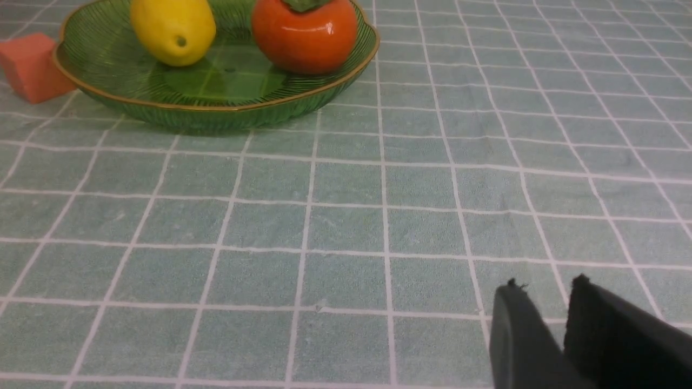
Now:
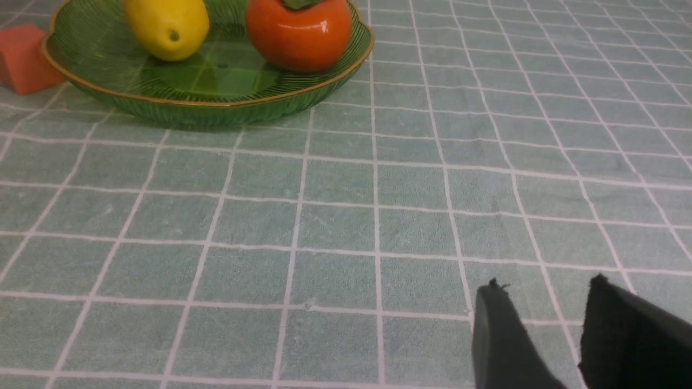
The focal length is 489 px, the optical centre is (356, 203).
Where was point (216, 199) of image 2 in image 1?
[226, 202]
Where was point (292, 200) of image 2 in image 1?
[301, 202]
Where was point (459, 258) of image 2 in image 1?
[469, 257]
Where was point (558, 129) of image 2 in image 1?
[566, 126]
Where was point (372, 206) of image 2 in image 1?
[380, 207]
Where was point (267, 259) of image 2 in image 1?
[277, 261]
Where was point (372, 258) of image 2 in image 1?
[381, 259]
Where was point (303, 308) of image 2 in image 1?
[313, 310]
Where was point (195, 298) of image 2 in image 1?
[207, 301]
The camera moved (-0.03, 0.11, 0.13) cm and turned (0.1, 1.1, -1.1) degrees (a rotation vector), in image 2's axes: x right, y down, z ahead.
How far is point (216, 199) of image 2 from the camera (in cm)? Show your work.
Same point in image 1: (226, 202)
Lens distortion: small
Without the rotation = (226, 202) rotated by (-0.1, -1.1, 1.1) degrees = (216, 200)
Disparity in y = 200 - 199 = 1 px, too small to triangulate
Depth by eye ≈ 30.3 cm
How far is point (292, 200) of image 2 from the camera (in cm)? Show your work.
Same point in image 1: (301, 202)
Lens distortion: small
Without the rotation = (301, 202) rotated by (-0.1, -1.1, 1.1) degrees = (291, 202)
Disparity in y = 202 - 200 = 2 px, too small to triangulate
Depth by eye ≈ 30.7 cm
